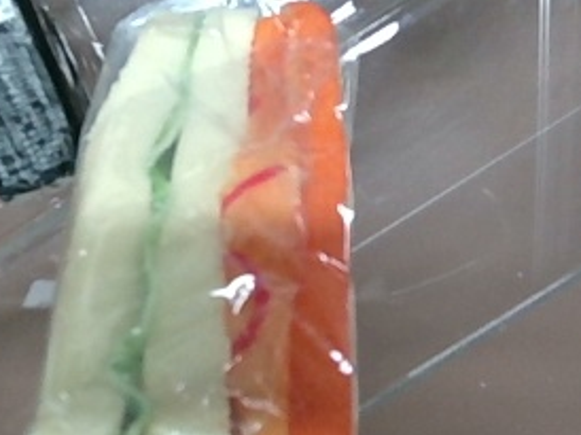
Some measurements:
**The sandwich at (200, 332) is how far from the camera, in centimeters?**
11.9

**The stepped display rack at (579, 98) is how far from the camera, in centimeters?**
33.7

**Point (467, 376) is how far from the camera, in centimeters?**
34.5

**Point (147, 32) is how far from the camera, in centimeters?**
16.2

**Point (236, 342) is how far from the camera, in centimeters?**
11.9

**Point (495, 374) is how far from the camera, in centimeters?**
34.6

